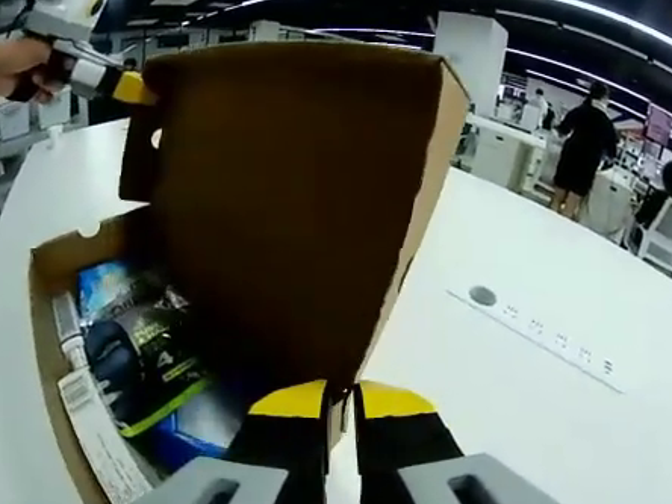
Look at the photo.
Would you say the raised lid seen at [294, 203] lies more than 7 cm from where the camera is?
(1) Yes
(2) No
(1)

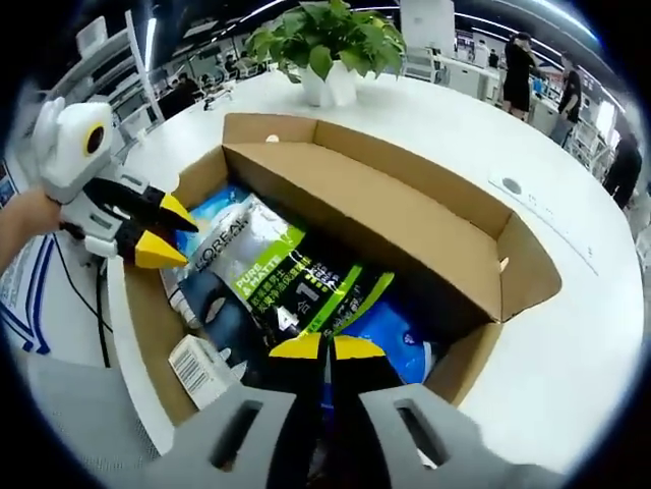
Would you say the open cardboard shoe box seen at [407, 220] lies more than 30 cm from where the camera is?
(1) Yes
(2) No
(2)

